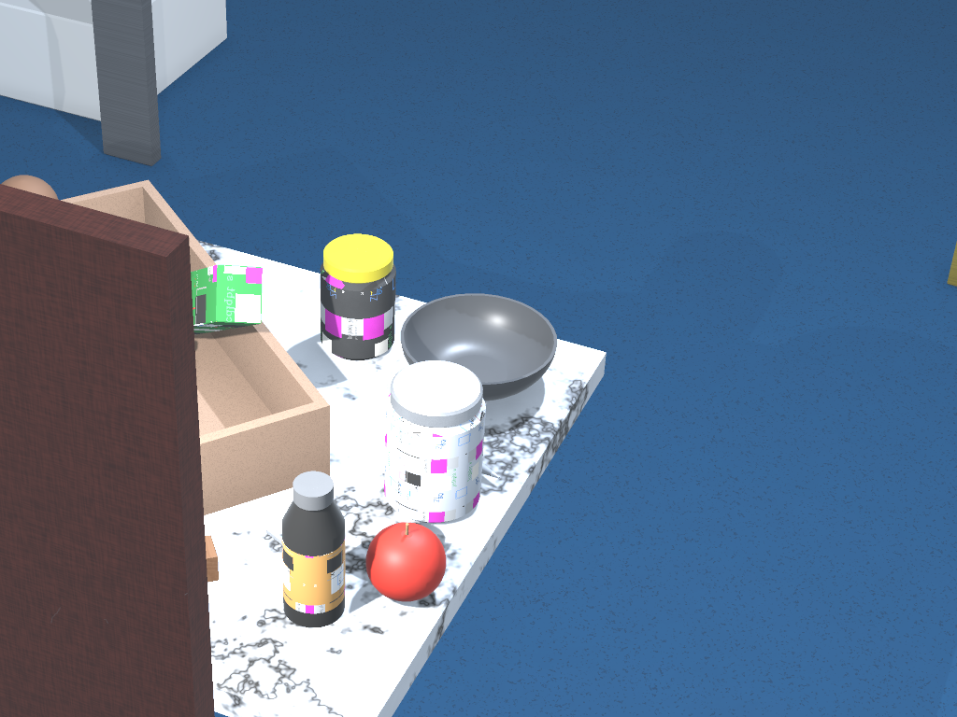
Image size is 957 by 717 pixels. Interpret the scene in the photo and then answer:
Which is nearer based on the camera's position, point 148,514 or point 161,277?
point 161,277

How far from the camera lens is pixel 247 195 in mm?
3503

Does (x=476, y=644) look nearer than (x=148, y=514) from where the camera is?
No

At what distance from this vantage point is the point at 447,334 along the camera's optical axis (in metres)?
1.718

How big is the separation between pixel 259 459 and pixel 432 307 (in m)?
0.269

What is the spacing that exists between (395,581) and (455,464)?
119mm

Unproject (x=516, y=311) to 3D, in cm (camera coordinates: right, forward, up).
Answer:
(3.5, 171.7, 4.4)

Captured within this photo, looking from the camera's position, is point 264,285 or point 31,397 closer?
point 31,397

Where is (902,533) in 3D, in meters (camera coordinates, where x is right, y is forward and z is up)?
(0.639, 2.801, -0.264)

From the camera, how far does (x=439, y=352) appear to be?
1707 millimetres

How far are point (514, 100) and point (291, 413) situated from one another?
2.426 metres

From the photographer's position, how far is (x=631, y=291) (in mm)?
3299

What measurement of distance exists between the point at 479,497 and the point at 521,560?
46.64 inches

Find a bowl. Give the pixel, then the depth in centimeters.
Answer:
(483, 340), 172.3 centimeters

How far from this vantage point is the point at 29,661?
1033mm

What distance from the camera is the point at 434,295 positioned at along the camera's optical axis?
3260 mm

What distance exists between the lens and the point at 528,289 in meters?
3.288

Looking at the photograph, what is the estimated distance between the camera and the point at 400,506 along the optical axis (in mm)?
1519
